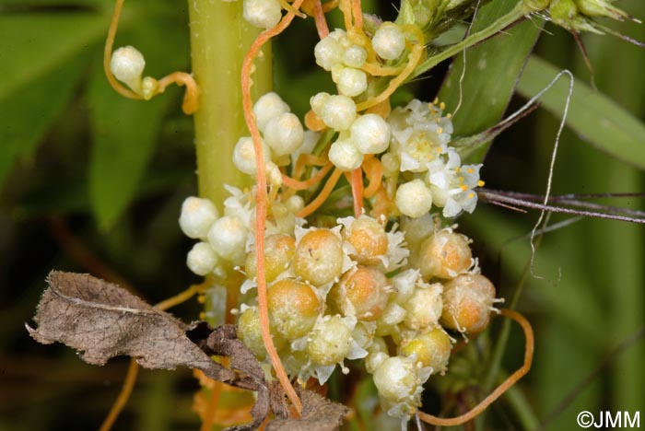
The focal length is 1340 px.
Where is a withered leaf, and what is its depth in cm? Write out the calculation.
Position in the image: (115, 326)
Endpoints: (41, 298), (235, 376)
Size in pixels = √((235 - 41)² + (376 - 298)²) = 209 px
Physical size ≈ 1.1 cm
Distance from the camera = focal length × physical size / size in pixels = 1340 × 1.1 / 209 = 7.1 cm
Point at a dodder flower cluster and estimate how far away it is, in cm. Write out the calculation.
Position in the image: (364, 250)
Endpoints: (327, 37), (390, 413)
Size in pixels = √((390 - 327)² + (413 - 37)²) = 381 px
Physical size ≈ 2.1 cm
Distance from the camera = focal length × physical size / size in pixels = 1340 × 2.1 / 381 = 7.4 cm
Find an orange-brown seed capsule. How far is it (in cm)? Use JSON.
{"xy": [467, 303], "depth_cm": 7.4}
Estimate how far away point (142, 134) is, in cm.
10.1
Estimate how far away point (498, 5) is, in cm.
7.6
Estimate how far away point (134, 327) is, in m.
0.073
